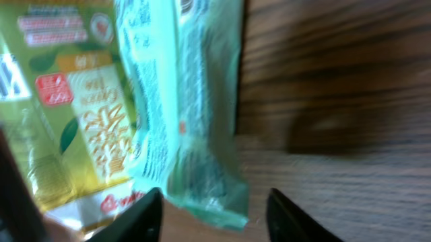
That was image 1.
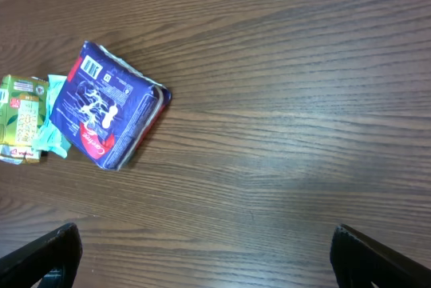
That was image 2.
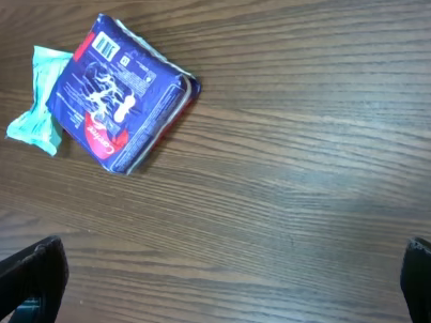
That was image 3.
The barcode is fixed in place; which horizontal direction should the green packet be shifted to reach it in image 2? right
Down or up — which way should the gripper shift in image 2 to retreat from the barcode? down
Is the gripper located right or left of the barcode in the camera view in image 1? right
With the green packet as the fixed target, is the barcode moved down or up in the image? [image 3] down
